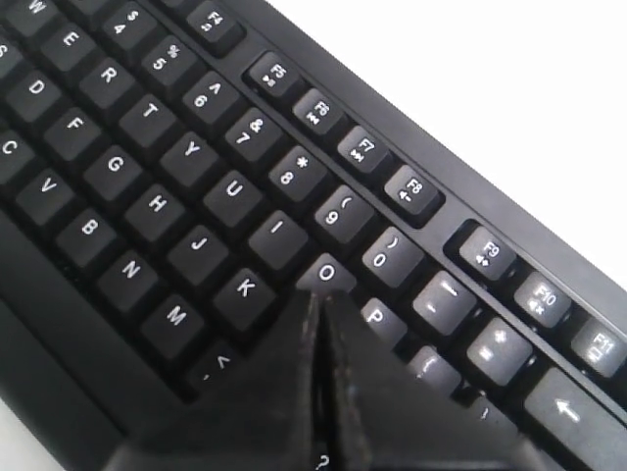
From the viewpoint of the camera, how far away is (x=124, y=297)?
5.58 inches

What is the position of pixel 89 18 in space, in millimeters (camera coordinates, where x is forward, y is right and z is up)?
(163, -75, 66)

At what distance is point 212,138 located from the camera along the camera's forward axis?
15.5 cm

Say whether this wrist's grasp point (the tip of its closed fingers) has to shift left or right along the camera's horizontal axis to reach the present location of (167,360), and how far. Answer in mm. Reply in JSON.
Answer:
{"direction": "left", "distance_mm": 43}

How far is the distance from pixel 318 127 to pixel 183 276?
0.201 ft

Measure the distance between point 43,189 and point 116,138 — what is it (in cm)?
2.7

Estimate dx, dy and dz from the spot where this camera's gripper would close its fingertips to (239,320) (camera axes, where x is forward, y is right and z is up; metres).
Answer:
(0.019, -0.023, 0.004)

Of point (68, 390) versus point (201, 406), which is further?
point (68, 390)

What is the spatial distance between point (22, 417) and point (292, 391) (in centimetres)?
11.5

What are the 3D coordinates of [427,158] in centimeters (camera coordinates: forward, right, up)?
(15.1, 3.6, 1.8)

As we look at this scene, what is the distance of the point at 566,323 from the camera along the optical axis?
13.7 centimetres

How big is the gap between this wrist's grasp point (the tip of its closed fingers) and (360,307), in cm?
2.3

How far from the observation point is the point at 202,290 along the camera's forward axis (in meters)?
0.141

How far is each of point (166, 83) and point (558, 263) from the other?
0.133 meters

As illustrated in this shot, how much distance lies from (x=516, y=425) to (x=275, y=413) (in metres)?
0.095

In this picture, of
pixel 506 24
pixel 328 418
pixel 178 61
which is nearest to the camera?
pixel 328 418

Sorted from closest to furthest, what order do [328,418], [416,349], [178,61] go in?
[328,418] → [416,349] → [178,61]

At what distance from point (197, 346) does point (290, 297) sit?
3.0 cm

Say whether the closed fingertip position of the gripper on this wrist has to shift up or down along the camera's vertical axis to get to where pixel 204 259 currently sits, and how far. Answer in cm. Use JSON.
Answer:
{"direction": "up", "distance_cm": 2.1}

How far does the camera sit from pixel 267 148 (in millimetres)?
151

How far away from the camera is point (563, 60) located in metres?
0.184

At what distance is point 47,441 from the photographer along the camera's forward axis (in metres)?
0.141

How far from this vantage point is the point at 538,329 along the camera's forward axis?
0.450 feet

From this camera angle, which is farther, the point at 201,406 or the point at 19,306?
the point at 19,306

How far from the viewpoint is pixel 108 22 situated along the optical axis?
6.40 inches

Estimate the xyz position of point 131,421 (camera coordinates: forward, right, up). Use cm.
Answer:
(13.6, -5.0, -5.7)

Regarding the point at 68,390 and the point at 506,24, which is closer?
the point at 68,390
